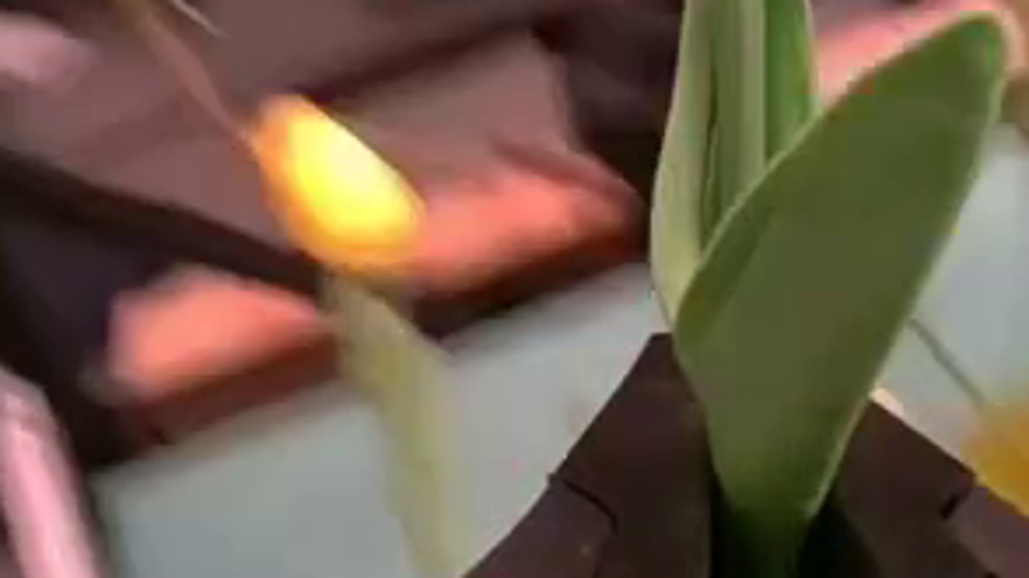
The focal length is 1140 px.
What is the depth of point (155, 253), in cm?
57.6
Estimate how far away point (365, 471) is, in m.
0.61
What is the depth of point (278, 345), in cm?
70.2
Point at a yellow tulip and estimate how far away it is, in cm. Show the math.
Pixel: (348, 204)
Opposite edges: (291, 234), (367, 147)
Size in pixels = √((367 − 291)² + (234 − 147)²) = 116 px
Real size ≈ 3.2 cm
Distance = focal length × real size / size in pixels = 1140 × 3.2 / 116 = 31.4 cm
